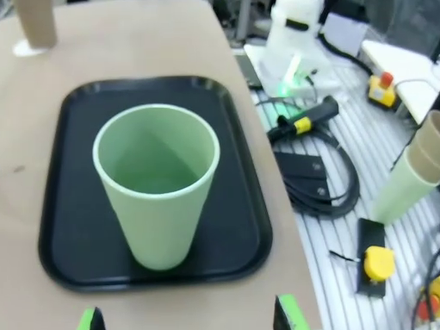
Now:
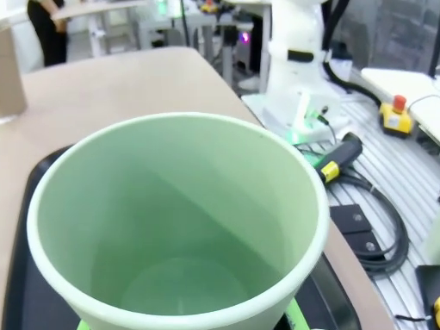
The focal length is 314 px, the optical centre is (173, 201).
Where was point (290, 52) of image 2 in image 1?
[288, 20]
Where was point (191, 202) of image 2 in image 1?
[167, 139]
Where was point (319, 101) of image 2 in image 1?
[309, 64]
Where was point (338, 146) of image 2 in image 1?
[317, 106]
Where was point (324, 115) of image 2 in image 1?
[312, 76]
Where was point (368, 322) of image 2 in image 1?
[283, 236]
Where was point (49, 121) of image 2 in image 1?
[77, 57]
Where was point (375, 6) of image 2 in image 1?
out of view
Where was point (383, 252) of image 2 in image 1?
[331, 199]
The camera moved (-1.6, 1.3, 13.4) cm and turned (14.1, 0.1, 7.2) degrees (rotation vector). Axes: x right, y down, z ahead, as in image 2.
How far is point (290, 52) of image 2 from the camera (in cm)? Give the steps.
Match in image 1: (288, 20)
Lens distortion: too large to triangulate
Depth: about 54.2 cm
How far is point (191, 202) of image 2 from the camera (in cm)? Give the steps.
Match in image 1: (167, 139)
Lens distortion: small
With the camera's turn undone = (167, 139) rotated by (-14.1, -0.1, -7.2) degrees = (164, 218)
Shift in x = 164 - 191 = -27 px
Pixels from centre = 164 - 173 = -9 px
Depth = (focal length * move right - pixels from centre * move ahead) / shift = (314 * (-1.6) - (-9) * 13.4) / (-27) = (-502.4 - (-120.6)) / (-27) = -381.8 / (-27) = 14.1 cm
